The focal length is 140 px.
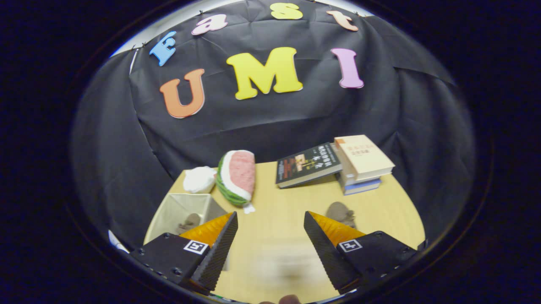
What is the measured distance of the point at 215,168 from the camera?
0.73m

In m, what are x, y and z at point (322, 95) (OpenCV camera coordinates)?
(0.259, -0.364, 0.632)

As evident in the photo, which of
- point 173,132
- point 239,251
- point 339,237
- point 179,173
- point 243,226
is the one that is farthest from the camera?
point 179,173

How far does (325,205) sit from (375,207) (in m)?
0.19

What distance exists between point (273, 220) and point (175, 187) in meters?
0.59

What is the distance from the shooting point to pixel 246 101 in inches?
25.69

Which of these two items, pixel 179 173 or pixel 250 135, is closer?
pixel 250 135

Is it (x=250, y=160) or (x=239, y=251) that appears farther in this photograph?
(x=250, y=160)

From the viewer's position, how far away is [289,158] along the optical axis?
611mm

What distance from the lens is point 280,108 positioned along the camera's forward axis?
2.214 ft

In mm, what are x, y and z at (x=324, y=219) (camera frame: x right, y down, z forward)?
(48, 71, 109)

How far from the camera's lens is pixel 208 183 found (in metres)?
0.53

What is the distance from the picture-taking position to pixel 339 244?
6.3 centimetres

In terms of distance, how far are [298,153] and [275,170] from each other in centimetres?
14.3

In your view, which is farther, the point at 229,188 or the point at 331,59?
the point at 331,59

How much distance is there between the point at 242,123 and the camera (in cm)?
71.1

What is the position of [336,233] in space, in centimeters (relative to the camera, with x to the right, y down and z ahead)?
(5.1, 7.4, 8.4)

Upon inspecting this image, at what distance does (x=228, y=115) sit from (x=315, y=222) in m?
0.72

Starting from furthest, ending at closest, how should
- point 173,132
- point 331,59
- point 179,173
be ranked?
point 179,173, point 173,132, point 331,59

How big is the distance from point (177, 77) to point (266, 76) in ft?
1.85

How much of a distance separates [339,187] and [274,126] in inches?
18.82

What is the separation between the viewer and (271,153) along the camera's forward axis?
807 mm

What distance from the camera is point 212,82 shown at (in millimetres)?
584
